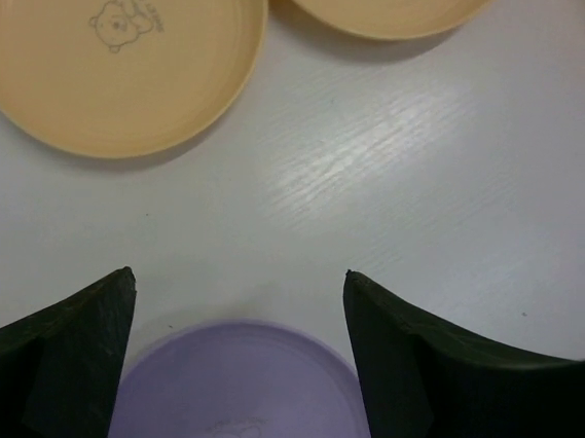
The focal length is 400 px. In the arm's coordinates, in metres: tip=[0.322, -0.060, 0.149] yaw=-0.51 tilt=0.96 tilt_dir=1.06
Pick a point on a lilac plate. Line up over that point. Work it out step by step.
Lilac plate: at (233, 399)
Going straight down, the gripper lands at: (249, 273)
Error right in the image ≈ -0.012 m
Error up in the image ≈ -0.087 m
Image right, in the arm's axes = (cos(yaw), sin(yaw)) = (cos(-0.51), sin(-0.51)) = (0.873, -0.488)
Image up, in the arm's axes = (-sin(yaw), cos(yaw)) = (0.488, 0.873)
Move = error right × image right + error up × image up = -0.012 × (0.873, -0.488) + (-0.087) × (0.488, 0.873) = (-0.053, -0.070) m
Target = tip + move = (0.322, -0.060) + (-0.053, -0.070) = (0.269, -0.130) m
Length of the move = √((-0.053)² + (-0.070)²) = 0.088 m
Already lined up (within 0.02 m)? 0.088 ≥ 0.02, so no
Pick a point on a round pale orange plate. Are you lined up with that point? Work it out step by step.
Round pale orange plate: at (106, 70)
Going straight down, the gripper lands at: (249, 273)
Error right in the image ≈ -0.099 m
Error up in the image ≈ 0.142 m
Image right, in the arm's axes = (cos(yaw), sin(yaw)) = (cos(-0.51), sin(-0.51)) = (0.873, -0.488)
Image up, in the arm's axes = (-sin(yaw), cos(yaw)) = (0.488, 0.873)
Move = error right × image right + error up × image up = -0.099 × (0.873, -0.488) + 0.142 × (0.488, 0.873) = (-0.017, 0.172) m
Target = tip + move = (0.322, -0.060) + (-0.017, 0.172) = (0.305, 0.112) m
Length of the move = √((-0.017)² + 0.172²) = 0.173 m
Lined up (within 0.02 m)? 0.173 ≥ 0.02, so no
